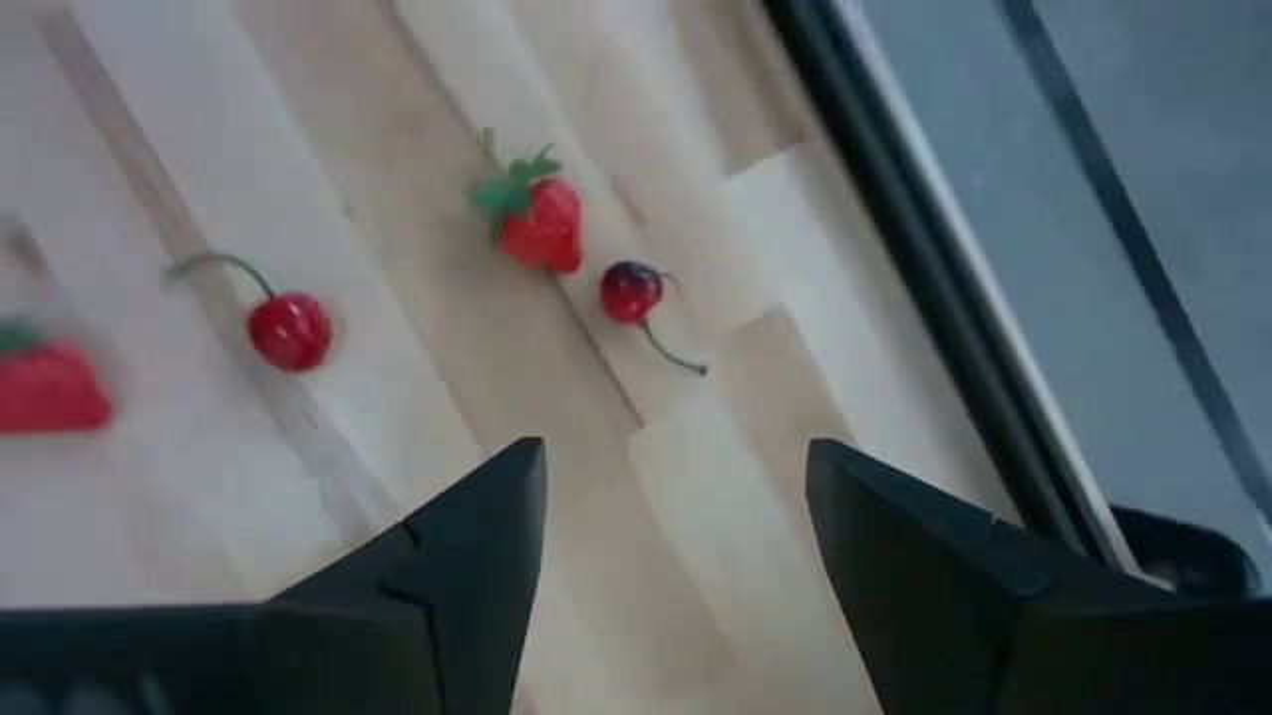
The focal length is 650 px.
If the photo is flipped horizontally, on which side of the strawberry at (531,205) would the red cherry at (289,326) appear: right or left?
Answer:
Right.
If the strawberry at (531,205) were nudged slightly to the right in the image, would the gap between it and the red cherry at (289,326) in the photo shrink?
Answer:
No.
